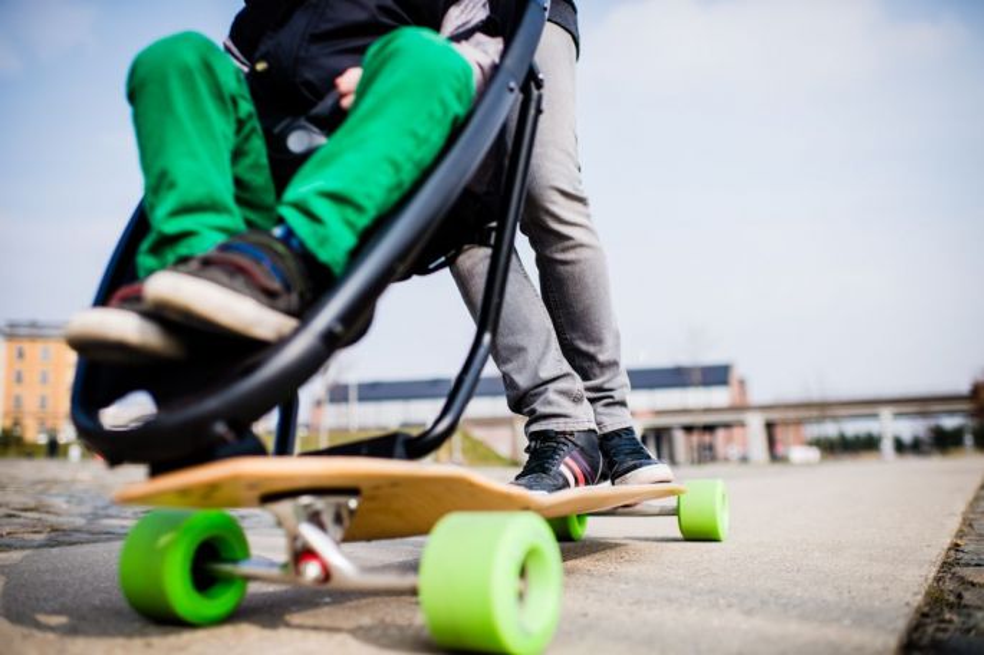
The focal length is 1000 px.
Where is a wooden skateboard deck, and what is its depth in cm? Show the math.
Location: (374, 487)
Edges: (119, 491), (684, 491)
Size in pixels = 684 − 119 = 565 px
Physical size ≈ 46.2 cm
Distance from the camera = focal length × physical size ÷ size in pixels = 1000 × 46.2 ÷ 565 = 81.8 cm
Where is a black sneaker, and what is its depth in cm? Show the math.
Location: (237, 289)
Edges: (144, 295), (328, 275)
Size in pixels = √((328 − 144)² + (295 − 275)²) = 185 px
Physical size ≈ 14.7 cm
Distance from the camera = focal length × physical size ÷ size in pixels = 1000 × 14.7 ÷ 185 = 79.5 cm
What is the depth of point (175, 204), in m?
0.856
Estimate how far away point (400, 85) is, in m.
0.882
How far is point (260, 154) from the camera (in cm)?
97.0
